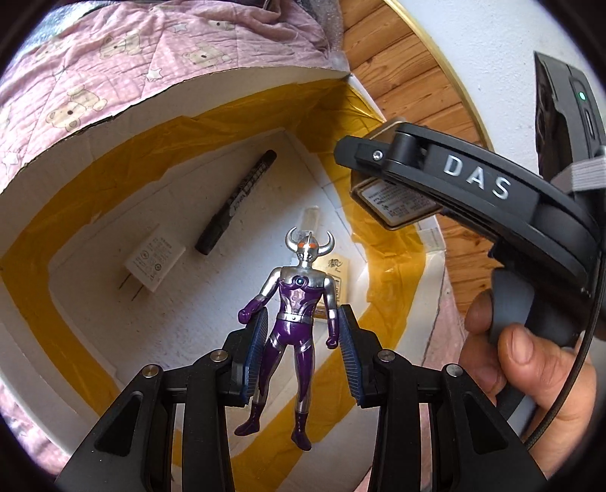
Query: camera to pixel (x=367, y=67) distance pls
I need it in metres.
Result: It's roughly 0.386 metres from the lens.
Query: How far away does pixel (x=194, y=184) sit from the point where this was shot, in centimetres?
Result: 18.7 centimetres or so.
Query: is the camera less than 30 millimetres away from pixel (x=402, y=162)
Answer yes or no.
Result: no
